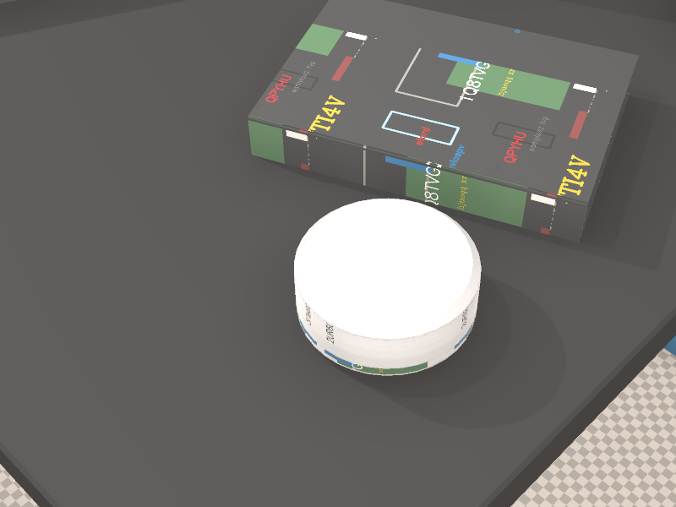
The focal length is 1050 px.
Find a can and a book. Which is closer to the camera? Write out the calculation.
Can: at (387, 286), depth ≈ 46.4 cm
Book: at (448, 112), depth ≈ 55.3 cm
Comparison: 46.4 < 55.3
Answer: can
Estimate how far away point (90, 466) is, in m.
0.45
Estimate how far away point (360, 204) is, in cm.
49.8
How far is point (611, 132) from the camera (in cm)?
54.0
